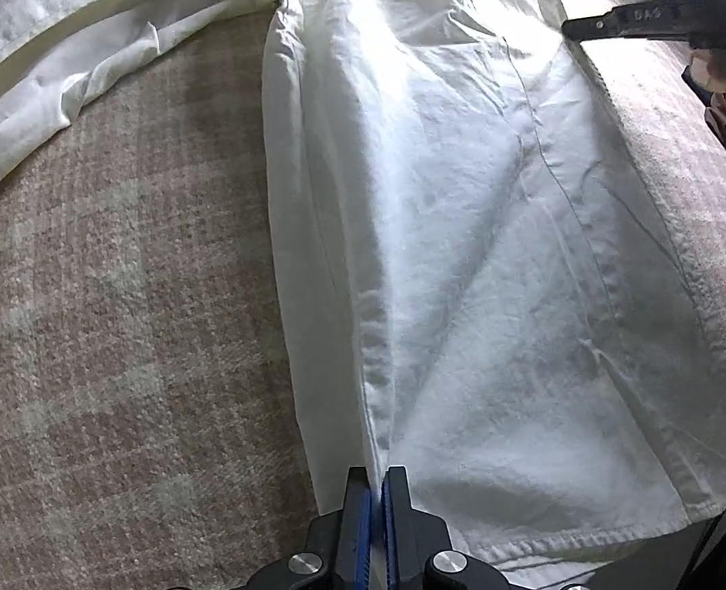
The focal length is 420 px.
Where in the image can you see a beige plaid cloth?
(79,351)

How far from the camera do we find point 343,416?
4.14 inches

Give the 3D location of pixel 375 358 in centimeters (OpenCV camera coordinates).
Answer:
(0.3, 1.6, 10.5)

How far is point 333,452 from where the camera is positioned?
10.4 centimetres

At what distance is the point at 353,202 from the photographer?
123mm

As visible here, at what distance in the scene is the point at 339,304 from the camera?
11.5 centimetres

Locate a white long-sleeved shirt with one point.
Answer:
(487, 235)

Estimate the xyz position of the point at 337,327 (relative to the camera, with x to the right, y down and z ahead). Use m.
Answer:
(-0.007, 0.009, 0.113)

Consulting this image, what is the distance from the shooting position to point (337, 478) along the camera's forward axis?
0.102 metres

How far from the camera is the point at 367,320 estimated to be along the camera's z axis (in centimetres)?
10.9

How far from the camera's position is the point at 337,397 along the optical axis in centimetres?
10.7

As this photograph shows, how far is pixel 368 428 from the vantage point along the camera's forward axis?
0.329 ft
